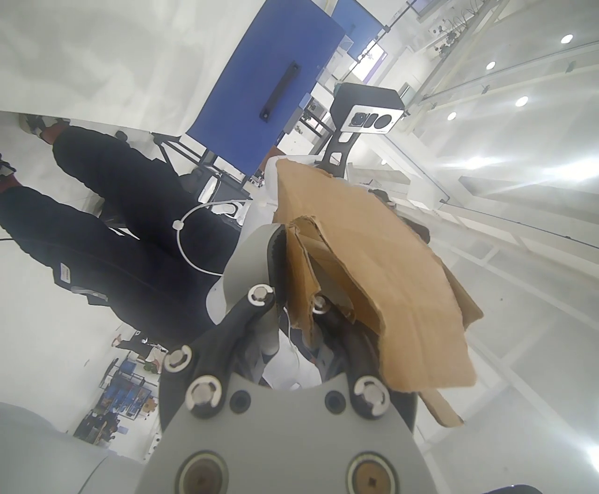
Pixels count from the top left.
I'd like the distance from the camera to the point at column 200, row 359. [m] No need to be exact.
0.07 m
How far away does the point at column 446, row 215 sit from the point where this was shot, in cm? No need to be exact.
556 cm
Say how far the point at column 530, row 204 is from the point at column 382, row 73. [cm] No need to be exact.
445 cm
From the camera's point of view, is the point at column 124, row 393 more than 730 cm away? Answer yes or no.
no
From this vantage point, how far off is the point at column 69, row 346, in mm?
2394 mm
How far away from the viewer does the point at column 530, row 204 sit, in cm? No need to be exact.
410 cm
